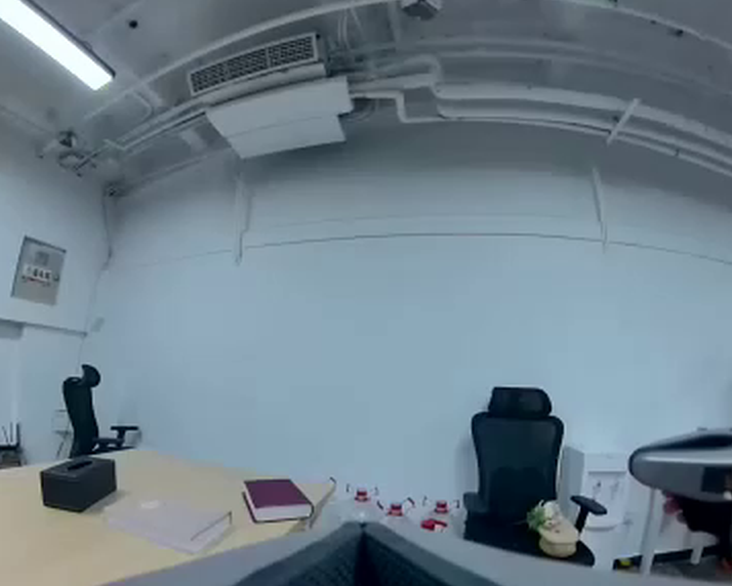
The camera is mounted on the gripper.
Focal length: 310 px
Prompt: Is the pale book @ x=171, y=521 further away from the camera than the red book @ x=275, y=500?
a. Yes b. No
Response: b

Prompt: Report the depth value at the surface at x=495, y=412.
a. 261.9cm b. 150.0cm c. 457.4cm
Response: b

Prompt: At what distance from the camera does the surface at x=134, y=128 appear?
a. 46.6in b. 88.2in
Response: b

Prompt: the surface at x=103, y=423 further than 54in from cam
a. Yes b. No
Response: a

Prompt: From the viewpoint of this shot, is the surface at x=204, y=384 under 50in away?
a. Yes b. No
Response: b

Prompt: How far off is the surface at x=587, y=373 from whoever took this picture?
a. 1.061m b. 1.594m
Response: b

